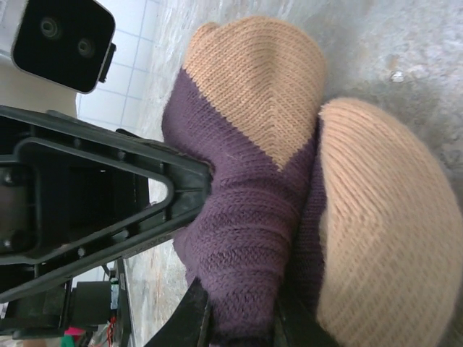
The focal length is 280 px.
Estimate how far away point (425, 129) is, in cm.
7.0
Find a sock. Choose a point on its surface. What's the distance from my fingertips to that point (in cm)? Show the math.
Where the fingertips would meet: pixel (240, 277), depth ≈ 9.5 cm
Sock: pixel (243, 105), depth ≈ 8.2 cm
Forward = object depth − fingertip depth = 8.2 − 9.5 = -1.3 cm
Right of the fingertips ≈ 0.1 cm
Down from the fingertips ≈ -5.5 cm
Straight-line distance = √(forward² + right² + down²) = √((-1.3)² + 0.1² + (-5.5)²) = 5.7 cm
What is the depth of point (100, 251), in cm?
8.8
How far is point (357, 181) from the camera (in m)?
0.07
